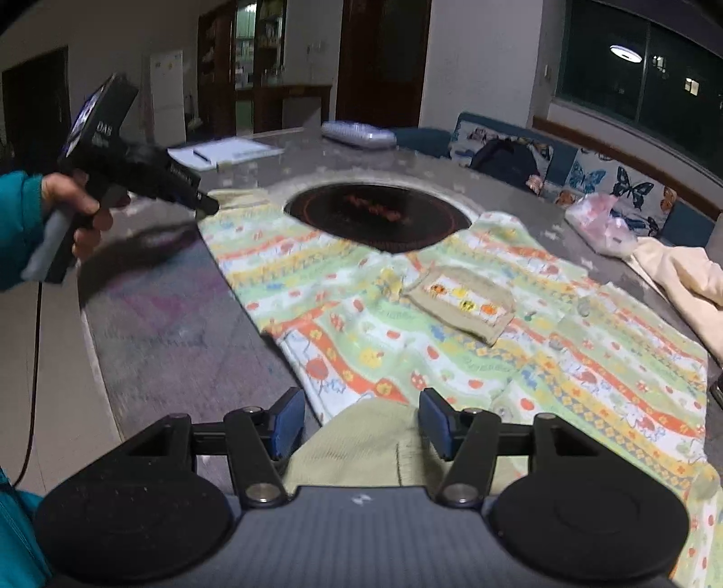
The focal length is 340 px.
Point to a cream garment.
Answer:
(678, 271)

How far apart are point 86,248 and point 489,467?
12.80 inches

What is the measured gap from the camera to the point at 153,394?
0.176m

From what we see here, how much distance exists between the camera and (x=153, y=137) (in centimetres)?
327.9

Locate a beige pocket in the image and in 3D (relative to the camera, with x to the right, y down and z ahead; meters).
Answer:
[460,303], at (0.076, -0.007, 0.250)

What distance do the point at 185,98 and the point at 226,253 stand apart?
473.1 cm

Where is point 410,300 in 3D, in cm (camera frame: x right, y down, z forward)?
(3.7, -0.9, 24.9)

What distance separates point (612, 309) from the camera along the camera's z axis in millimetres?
271

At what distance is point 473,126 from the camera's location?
1.709 meters

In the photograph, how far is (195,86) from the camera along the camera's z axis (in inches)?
134.43

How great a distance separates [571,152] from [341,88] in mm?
1927

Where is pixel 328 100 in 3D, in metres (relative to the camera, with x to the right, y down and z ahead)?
(-0.283, -1.857, 2.508)

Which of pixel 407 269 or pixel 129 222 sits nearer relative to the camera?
pixel 407 269

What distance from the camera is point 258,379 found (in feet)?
0.638

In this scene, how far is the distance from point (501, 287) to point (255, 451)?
25.0 cm

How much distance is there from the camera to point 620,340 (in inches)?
9.24

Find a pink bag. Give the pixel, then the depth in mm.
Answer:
(596, 222), 382 mm

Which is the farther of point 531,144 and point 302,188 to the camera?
point 531,144

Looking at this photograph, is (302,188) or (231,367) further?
(302,188)

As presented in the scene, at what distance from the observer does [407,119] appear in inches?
88.57
